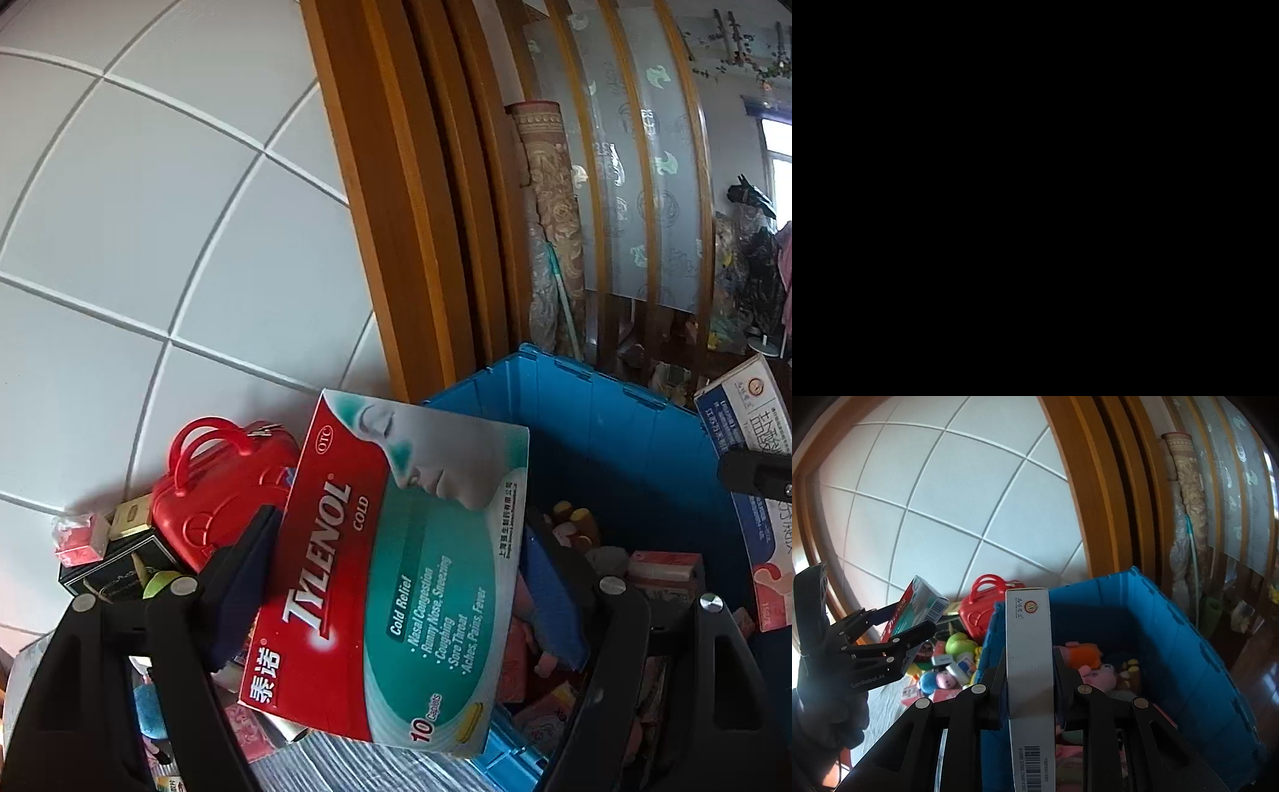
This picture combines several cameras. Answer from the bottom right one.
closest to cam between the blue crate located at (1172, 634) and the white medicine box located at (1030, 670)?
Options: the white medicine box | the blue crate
the white medicine box
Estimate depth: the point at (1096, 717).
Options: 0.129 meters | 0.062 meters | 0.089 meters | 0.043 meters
0.062 meters
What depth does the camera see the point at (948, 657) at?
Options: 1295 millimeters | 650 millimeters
650 millimeters
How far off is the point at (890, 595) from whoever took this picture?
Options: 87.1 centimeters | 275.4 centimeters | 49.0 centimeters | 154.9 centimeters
87.1 centimeters
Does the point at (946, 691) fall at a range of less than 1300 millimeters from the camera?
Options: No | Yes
Yes
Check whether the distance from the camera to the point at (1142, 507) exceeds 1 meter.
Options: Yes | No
No
